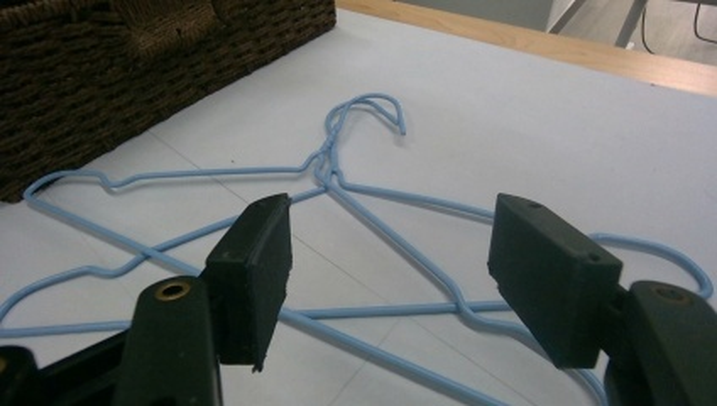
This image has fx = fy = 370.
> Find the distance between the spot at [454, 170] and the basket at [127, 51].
I'd say 27.1 centimetres.
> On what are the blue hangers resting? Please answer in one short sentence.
The blue hangers are resting on a white surface.
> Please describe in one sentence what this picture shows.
Two light blue hangers lie overlapping on a white surface beside a dark brown woven basket, with the dark jaws of a gripper in the foreground.
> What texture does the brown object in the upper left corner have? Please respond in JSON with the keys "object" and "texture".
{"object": "basket", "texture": "woven"}
